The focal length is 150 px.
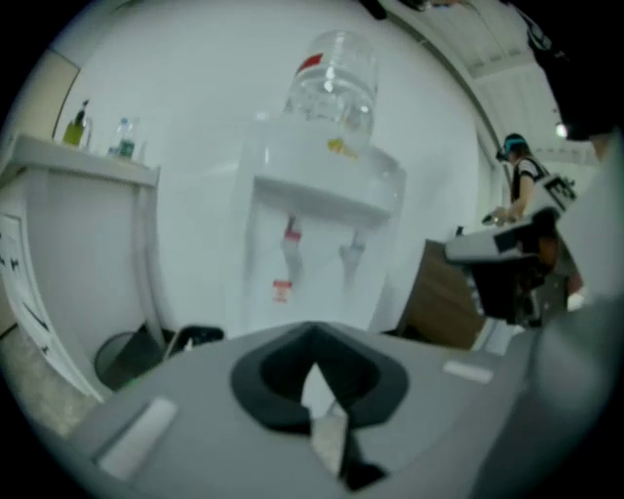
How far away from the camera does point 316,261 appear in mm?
259

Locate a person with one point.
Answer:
[523,179]

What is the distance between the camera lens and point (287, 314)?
10.42 inches

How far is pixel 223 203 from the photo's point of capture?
1.478 ft

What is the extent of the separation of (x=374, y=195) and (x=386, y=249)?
108 millimetres

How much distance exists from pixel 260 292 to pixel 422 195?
38.63 inches

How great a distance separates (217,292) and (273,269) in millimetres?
433

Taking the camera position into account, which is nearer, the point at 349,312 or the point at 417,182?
the point at 349,312

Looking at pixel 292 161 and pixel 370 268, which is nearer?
pixel 292 161

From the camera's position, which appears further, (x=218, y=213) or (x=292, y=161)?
(x=218, y=213)

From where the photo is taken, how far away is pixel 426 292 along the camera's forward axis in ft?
2.451

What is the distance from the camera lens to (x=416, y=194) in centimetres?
71.8

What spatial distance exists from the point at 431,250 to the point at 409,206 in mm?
323

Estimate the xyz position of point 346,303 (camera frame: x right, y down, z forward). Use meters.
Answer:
(0.070, 0.115, 0.297)

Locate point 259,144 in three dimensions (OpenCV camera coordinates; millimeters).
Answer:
(-73, -144, 170)

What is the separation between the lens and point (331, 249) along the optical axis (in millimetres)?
261

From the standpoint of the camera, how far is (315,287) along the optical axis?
0.887 feet

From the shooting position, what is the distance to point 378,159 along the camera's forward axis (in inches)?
8.67
